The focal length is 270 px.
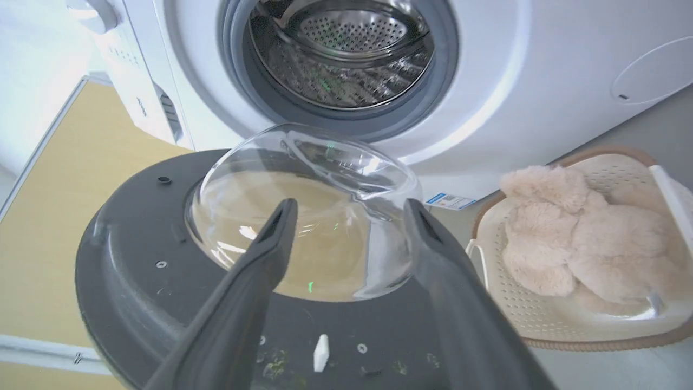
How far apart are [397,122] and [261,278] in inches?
18.26

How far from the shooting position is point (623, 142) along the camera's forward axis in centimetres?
41.5

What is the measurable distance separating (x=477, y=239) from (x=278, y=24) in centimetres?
63.3

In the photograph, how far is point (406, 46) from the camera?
0.71 meters

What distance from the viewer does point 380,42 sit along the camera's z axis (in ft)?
2.32

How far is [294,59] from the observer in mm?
623

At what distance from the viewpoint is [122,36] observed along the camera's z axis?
0.38 meters

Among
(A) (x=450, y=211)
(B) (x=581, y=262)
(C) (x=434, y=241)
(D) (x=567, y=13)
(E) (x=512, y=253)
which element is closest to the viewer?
(C) (x=434, y=241)

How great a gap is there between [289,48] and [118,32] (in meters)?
0.34

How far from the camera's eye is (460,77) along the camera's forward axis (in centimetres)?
39.4

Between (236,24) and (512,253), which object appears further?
(512,253)

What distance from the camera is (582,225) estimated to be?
0.36 metres

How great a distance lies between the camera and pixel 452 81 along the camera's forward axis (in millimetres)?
403

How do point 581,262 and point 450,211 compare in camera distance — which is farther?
point 450,211

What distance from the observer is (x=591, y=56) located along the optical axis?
32.4cm

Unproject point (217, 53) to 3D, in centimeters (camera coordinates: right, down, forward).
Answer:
(-17.9, -19.3, 36.7)

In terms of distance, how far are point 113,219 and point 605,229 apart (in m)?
0.56

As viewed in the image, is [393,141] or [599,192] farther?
[393,141]

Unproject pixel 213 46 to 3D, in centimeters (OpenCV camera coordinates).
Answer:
(-18.1, -19.8, 35.8)

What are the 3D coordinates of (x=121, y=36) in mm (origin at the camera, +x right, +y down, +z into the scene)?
(-337, -232, 383)

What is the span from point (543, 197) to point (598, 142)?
0.18 metres

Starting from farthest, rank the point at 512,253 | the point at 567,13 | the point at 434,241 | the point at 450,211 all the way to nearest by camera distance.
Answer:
the point at 450,211 > the point at 512,253 > the point at 567,13 > the point at 434,241

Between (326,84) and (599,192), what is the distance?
567 mm
